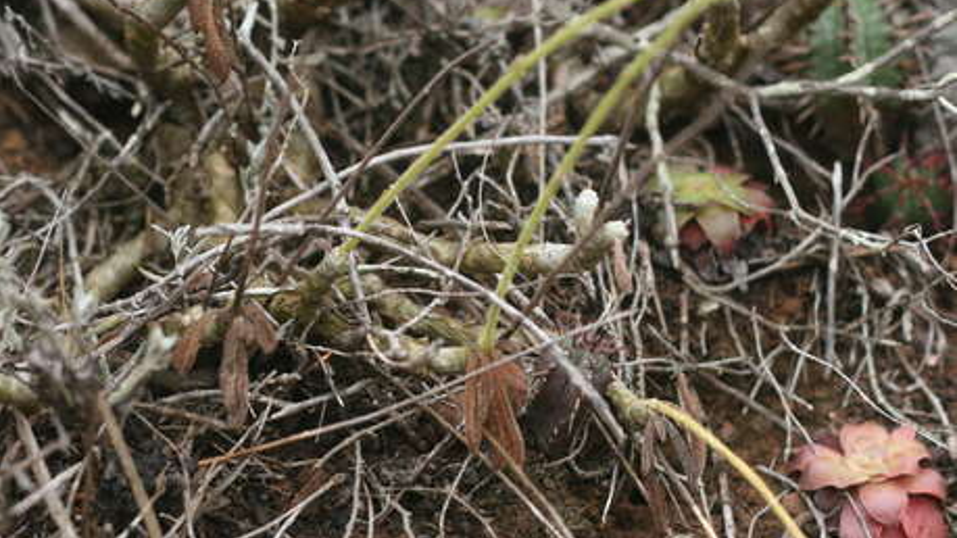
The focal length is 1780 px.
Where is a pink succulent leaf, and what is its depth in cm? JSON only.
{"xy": [828, 470], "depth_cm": 55.8}
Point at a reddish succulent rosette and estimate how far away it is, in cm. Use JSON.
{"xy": [880, 493], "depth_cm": 55.2}
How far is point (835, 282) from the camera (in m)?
0.617
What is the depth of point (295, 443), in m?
0.544
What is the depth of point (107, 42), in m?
0.680
